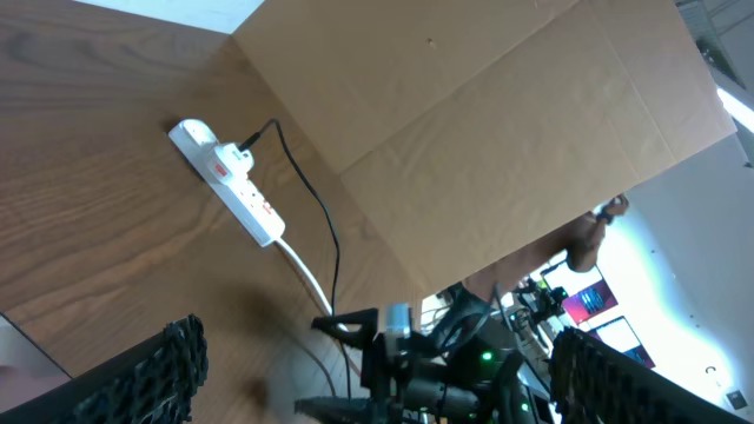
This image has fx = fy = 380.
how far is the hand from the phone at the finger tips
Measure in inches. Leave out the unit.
11.5

